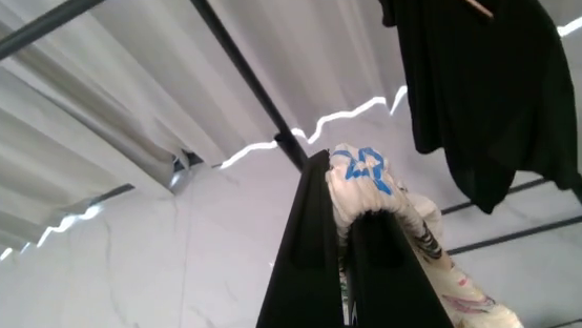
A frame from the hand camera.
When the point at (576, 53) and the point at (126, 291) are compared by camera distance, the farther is the point at (126, 291).
